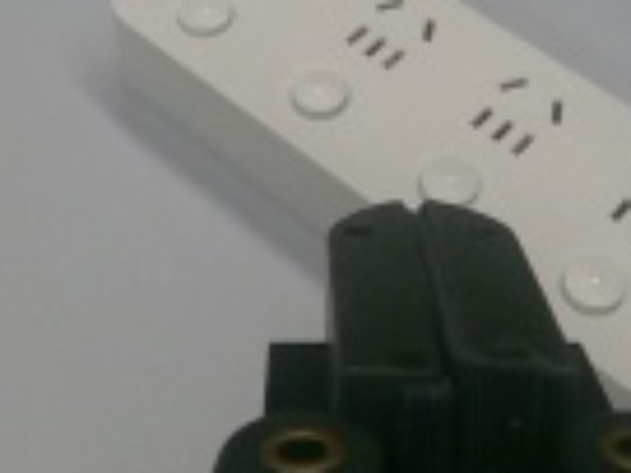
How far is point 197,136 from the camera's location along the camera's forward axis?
28.7 centimetres

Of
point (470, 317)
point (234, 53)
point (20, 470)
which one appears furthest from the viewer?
point (234, 53)

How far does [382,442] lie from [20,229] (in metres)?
0.216

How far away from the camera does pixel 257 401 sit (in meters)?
0.250

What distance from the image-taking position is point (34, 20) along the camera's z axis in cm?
31.5

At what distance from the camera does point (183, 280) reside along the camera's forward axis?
0.876ft

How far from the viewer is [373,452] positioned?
2.80 inches

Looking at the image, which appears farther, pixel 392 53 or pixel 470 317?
pixel 392 53

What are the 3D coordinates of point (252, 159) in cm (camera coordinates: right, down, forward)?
(-1.7, -2.1, 27.2)

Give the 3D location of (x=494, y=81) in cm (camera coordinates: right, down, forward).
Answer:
(4.6, -4.0, 26.2)

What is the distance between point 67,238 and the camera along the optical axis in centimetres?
27.3

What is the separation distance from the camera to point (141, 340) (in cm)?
25.8

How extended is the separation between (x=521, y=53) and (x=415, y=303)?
192mm

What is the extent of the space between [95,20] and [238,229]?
0.298ft

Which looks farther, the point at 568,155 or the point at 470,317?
the point at 568,155

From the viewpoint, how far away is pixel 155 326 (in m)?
0.260

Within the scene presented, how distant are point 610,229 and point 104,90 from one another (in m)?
0.152

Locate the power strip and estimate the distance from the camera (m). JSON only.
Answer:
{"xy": [470, 141], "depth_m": 0.252}
